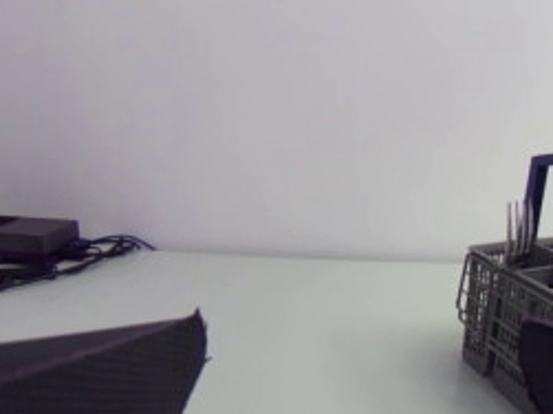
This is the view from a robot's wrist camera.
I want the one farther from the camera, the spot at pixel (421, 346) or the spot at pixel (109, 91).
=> The spot at pixel (109, 91), it's more distant.
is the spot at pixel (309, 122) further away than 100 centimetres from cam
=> No
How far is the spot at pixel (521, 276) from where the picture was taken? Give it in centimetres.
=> The spot at pixel (521, 276) sits about 36.4 centimetres away.
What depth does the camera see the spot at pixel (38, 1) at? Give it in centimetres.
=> Roughly 82.8 centimetres.
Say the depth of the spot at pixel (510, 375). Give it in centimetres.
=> The depth is 38.5 centimetres.
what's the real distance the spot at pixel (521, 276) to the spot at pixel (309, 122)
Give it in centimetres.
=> roughly 48.0 centimetres
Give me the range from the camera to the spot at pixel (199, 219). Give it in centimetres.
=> Somewhere near 85.0 centimetres.
